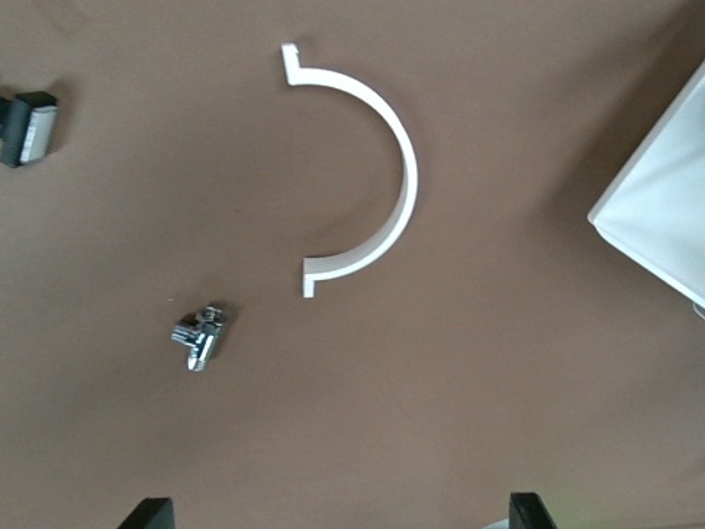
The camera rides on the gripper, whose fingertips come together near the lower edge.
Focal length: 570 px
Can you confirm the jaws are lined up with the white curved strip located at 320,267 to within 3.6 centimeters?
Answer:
No.
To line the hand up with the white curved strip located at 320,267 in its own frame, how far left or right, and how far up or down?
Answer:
In gripper coordinates, pointing the fingers straight at the white curved strip located at 320,267 calls for a shift of 4.0 centimeters left and 5.6 centimeters up.
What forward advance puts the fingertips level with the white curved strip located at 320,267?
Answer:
The approach depth from the fingertips to the white curved strip located at 320,267 is about 31.0 centimeters.
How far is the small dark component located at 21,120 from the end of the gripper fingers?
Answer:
From the end effector fingertips to the small dark component located at 21,120 it is 36.2 centimeters.
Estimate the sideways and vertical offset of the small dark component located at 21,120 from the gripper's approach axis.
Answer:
In the gripper's frame, pointing the fingers straight at the small dark component located at 21,120 calls for a shift of 23.2 centimeters left and 15.8 centimeters up.
